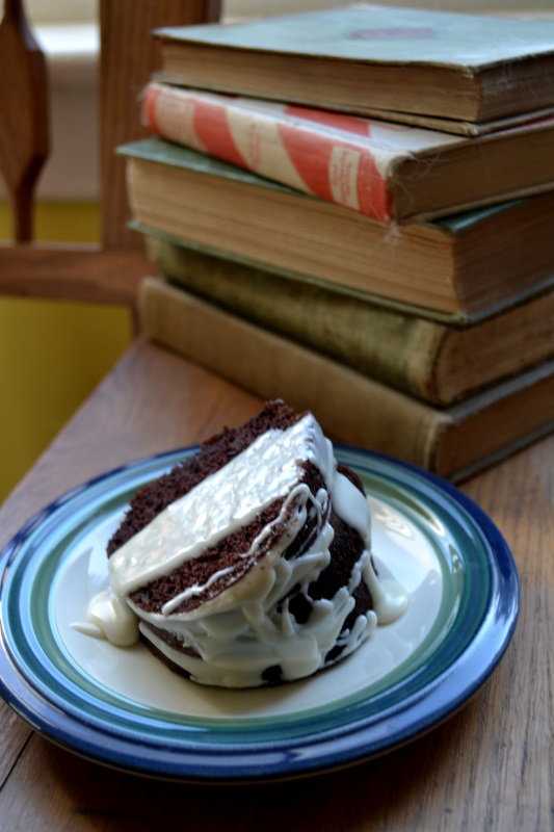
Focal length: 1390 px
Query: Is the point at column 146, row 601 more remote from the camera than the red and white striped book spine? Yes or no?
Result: No
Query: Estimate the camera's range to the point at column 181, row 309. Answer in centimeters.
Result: About 106.1 centimetres
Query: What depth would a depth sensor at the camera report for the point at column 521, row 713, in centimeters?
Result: About 69.0 centimetres
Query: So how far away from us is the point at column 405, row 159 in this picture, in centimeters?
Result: About 77.3 centimetres
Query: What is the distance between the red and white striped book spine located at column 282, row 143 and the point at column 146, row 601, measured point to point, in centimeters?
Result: About 31.9 centimetres
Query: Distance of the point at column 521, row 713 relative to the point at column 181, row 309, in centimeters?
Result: About 47.8 centimetres
